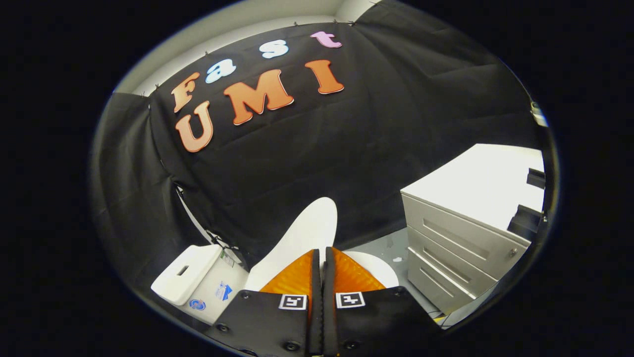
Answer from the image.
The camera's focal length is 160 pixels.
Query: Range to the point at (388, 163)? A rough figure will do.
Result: Somewhere near 100 centimetres.
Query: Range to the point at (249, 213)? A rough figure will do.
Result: Somewhere near 101 centimetres.
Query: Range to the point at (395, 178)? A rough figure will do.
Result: Somewhere near 103 centimetres.
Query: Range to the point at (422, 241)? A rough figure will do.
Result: Somewhere near 40 centimetres.
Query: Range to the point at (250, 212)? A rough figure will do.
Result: Somewhere near 101 centimetres.
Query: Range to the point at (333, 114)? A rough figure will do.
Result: Somewhere near 87 centimetres.
